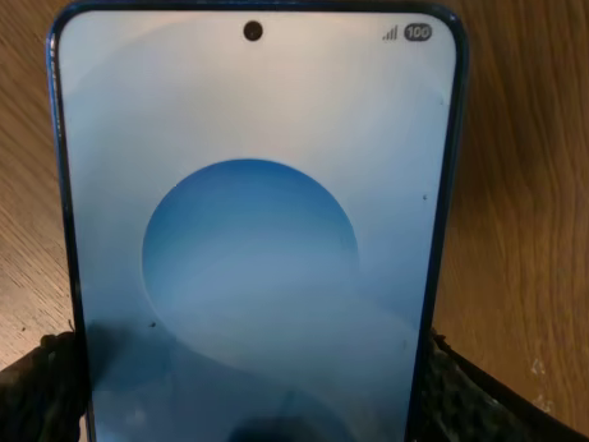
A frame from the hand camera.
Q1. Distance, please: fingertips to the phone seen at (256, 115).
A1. 5.5 centimeters

